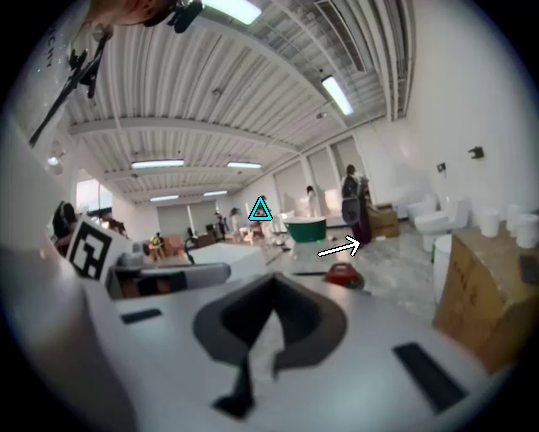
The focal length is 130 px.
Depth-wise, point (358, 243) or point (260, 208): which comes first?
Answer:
point (358, 243)
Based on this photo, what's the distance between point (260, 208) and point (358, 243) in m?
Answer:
3.08 meters
